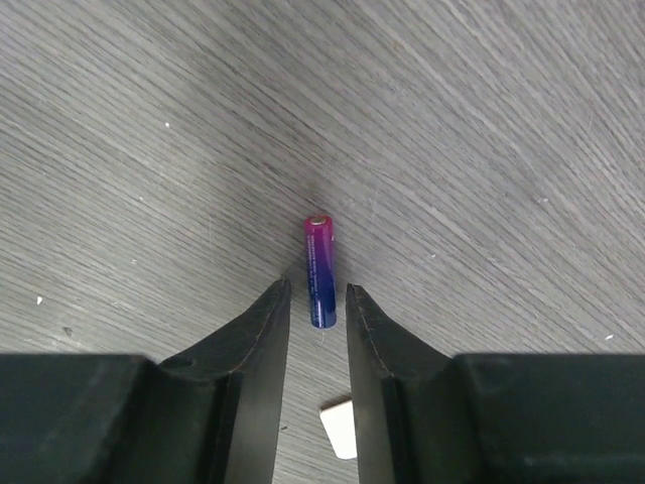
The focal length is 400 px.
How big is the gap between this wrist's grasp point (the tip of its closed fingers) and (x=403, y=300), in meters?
0.038

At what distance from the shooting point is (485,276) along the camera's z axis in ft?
0.540

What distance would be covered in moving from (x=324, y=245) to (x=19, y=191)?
0.319ft

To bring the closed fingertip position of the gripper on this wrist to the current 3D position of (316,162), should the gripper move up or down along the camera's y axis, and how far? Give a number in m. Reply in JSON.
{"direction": "up", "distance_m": 0.044}

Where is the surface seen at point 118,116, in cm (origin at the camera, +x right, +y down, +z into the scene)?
(-6.1, -3.7, 11.6)

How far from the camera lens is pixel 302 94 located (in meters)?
0.122

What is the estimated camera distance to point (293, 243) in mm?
143

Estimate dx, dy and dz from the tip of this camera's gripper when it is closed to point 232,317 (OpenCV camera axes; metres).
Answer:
(-0.033, 0.011, 0.003)

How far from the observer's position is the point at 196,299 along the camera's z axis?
0.480 feet

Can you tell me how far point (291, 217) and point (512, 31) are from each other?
9.4cm

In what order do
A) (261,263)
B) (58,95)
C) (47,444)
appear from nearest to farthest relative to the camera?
(47,444), (58,95), (261,263)

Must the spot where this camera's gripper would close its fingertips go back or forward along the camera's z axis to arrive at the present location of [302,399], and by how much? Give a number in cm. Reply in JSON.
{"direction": "forward", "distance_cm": 2.7}

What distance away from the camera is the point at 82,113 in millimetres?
114

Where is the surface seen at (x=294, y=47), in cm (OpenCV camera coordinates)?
(-0.9, -5.8, 11.7)

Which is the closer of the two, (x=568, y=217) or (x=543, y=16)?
(x=543, y=16)

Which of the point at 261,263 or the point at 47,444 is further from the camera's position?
the point at 261,263

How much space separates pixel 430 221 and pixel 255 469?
0.337 ft

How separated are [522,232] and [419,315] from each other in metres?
0.053

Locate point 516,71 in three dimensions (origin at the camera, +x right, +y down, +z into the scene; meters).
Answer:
(0.064, -0.057, 0.130)

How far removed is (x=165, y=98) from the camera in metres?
0.116

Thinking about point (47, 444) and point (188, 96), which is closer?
point (47, 444)

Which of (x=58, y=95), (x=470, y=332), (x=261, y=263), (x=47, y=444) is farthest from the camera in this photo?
(x=470, y=332)

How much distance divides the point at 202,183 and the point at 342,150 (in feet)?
0.155

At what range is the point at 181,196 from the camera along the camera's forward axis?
0.129 meters

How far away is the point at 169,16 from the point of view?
108mm

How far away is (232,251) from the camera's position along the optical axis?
5.54 inches
